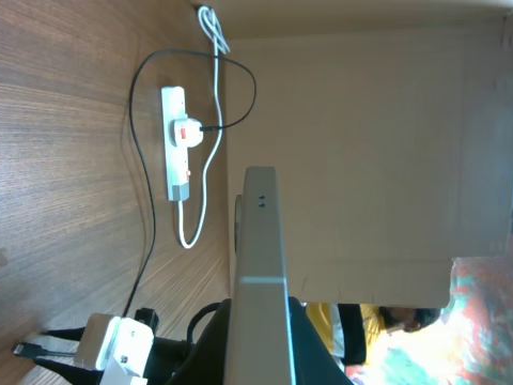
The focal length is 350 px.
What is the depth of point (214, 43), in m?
0.853
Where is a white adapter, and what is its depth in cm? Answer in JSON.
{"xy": [184, 135], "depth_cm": 59.2}
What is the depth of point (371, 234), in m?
0.998
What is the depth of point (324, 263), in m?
1.031
